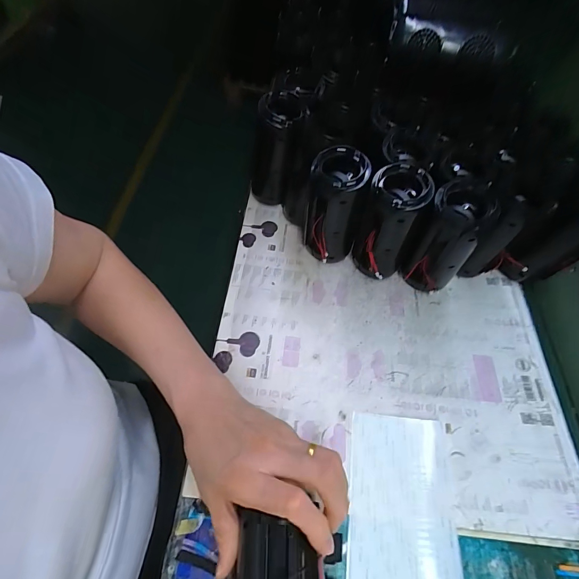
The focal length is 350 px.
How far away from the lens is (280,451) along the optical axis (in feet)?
0.900

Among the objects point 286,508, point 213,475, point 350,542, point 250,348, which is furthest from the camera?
point 250,348

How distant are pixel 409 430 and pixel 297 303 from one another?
0.188 m

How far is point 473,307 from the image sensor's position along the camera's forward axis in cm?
45.6

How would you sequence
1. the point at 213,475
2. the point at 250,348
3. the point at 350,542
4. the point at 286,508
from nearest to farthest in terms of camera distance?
the point at 286,508, the point at 213,475, the point at 350,542, the point at 250,348

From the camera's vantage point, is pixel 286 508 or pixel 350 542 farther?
pixel 350 542

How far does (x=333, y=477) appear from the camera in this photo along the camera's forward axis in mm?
266

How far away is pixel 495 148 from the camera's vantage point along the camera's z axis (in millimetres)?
429

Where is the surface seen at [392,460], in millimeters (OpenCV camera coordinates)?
(101, 167, 346)

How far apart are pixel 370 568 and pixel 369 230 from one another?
0.322 metres

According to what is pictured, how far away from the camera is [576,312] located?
48.2cm

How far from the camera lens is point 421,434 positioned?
1.176ft

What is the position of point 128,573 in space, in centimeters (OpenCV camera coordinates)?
(-15.0, 26.4, 32.8)

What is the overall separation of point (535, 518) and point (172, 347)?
0.379m

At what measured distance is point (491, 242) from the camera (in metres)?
0.397

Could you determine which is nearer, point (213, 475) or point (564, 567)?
point (213, 475)

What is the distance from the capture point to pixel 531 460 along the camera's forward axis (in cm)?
35.7

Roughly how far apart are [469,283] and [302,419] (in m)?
0.294

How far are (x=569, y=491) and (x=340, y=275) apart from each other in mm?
320

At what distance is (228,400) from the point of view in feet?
1.074

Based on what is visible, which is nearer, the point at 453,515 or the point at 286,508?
the point at 286,508

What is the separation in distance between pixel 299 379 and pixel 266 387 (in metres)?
0.037

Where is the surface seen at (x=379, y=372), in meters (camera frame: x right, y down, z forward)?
(0.101, 0.094, 0.397)
